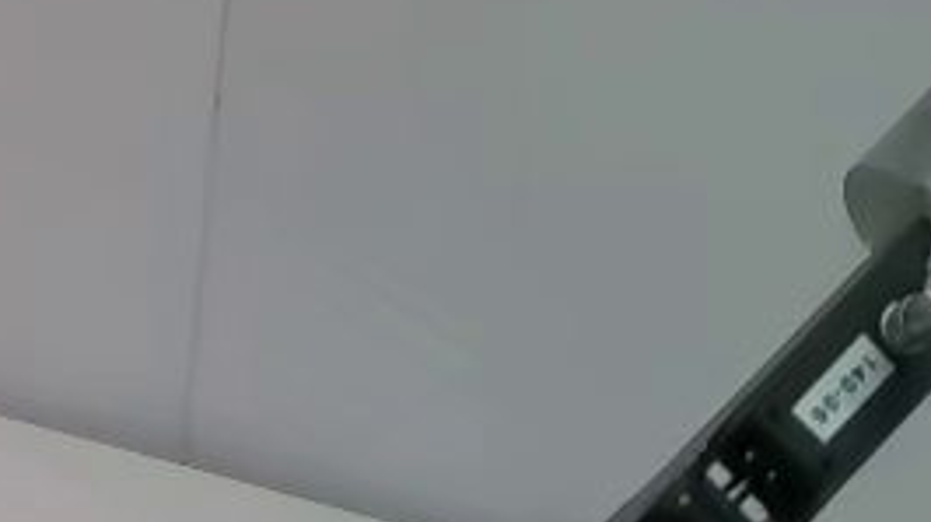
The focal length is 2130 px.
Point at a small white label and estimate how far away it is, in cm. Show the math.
Pixel: (859, 376)
Edge pixels: (806, 429), (880, 350)
Span in the image = √((880 - 806)² + (429 - 350)²) = 108 px
Real span ≈ 2.4 cm
Distance = focal length × real span / span in the image = 2130 × 2.4 / 108 = 47.3 cm
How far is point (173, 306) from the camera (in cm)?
97.3
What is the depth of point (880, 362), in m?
0.47
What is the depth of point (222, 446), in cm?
97.8
